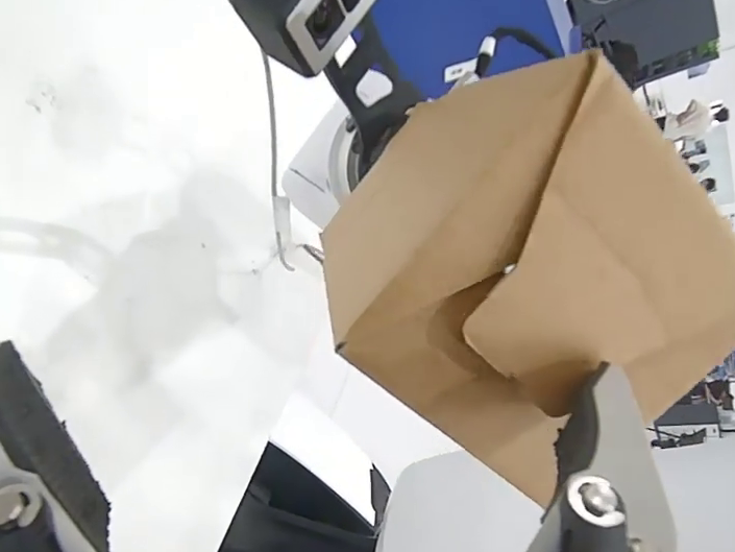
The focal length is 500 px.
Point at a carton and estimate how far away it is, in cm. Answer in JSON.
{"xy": [546, 250], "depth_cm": 10.9}
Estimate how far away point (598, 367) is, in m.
0.12
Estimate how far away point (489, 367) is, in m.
0.12
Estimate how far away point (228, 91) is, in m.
0.44
